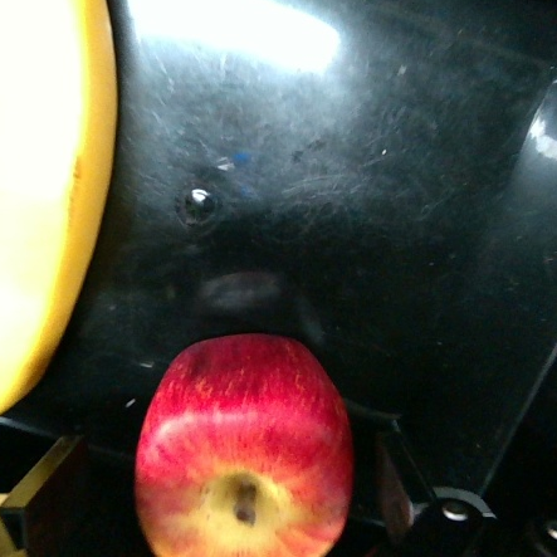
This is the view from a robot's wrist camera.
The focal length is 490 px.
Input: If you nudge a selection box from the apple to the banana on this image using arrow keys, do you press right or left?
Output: left
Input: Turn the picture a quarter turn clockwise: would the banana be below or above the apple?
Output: above
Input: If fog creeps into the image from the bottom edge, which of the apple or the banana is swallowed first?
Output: the apple
